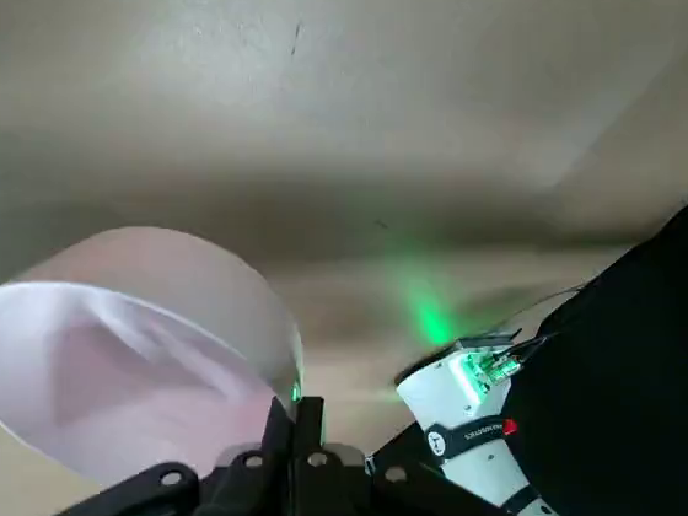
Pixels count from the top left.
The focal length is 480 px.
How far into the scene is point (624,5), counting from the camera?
Seen from the camera, point (624,5) lies at a depth of 311mm.
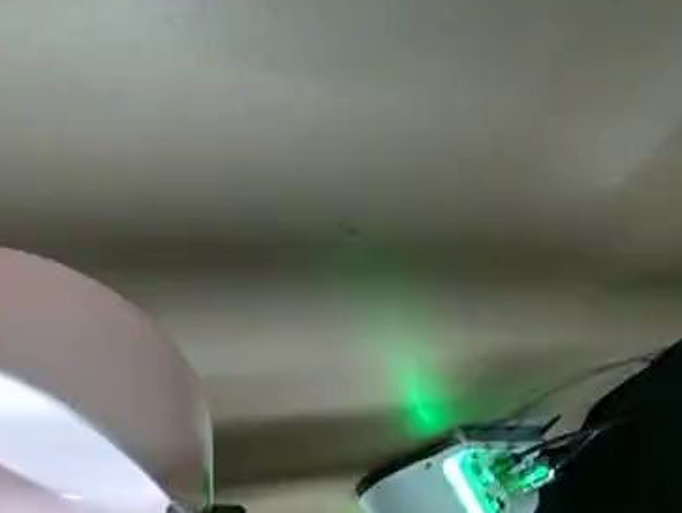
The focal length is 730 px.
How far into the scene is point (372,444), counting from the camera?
Seen from the camera, point (372,444) lies at a depth of 697mm.
